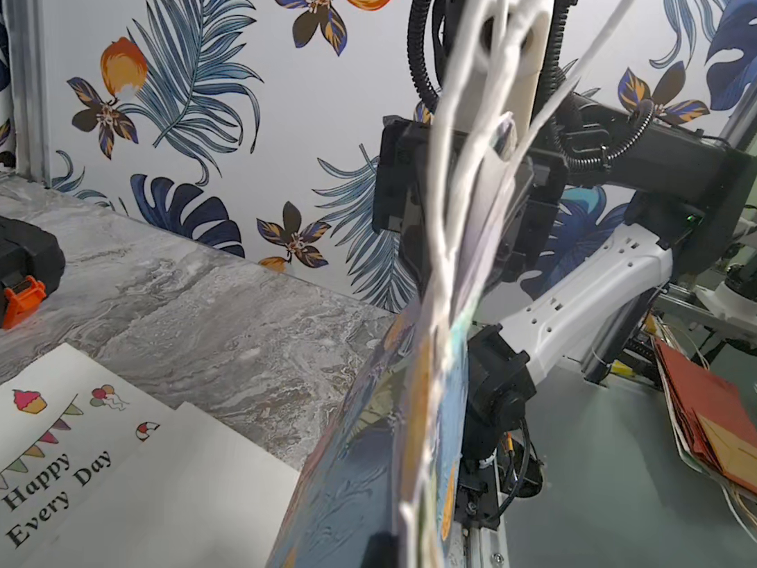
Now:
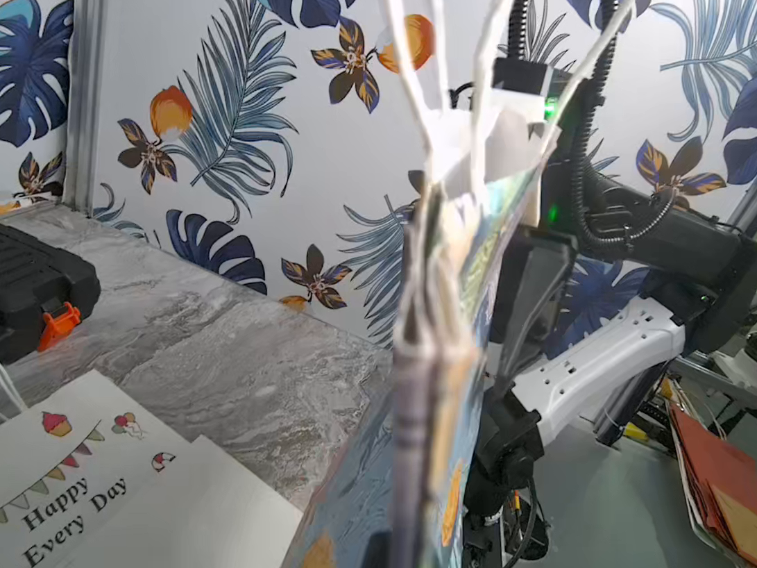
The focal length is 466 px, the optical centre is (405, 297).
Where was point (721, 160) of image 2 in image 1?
[704, 86]
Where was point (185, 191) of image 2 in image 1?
[148, 153]
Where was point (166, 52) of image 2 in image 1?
[112, 0]
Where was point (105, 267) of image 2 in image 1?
[68, 238]
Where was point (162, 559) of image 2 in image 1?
[154, 527]
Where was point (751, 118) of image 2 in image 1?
[735, 38]
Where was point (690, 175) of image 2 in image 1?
[673, 103]
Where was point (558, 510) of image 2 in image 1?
[551, 448]
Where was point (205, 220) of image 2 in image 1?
[173, 183]
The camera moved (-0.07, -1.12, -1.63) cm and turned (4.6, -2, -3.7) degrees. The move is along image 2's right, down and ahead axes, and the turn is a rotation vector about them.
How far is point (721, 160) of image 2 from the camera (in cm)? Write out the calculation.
Match in image 1: (704, 86)
Lens distortion: small, but non-square pixels can throw off triangulation
Depth by eye ≈ 66.8 cm
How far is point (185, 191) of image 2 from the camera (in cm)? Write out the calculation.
Match in image 1: (148, 153)
Lens distortion: small, but non-square pixels can throw off triangulation
Depth by eye ≈ 83.6 cm
